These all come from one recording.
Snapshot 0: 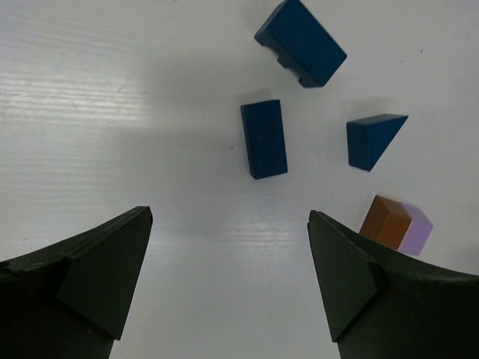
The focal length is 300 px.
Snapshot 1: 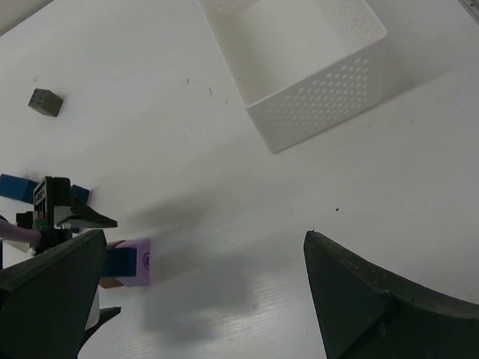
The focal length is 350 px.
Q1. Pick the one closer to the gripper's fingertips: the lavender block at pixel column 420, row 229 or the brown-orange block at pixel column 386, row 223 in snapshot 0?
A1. the brown-orange block

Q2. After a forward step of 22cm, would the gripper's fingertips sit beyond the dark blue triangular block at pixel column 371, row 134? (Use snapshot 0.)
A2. yes

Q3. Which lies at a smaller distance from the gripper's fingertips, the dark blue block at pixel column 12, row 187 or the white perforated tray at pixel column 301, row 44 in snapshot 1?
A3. the white perforated tray

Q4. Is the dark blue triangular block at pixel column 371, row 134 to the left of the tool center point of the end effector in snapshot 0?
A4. no

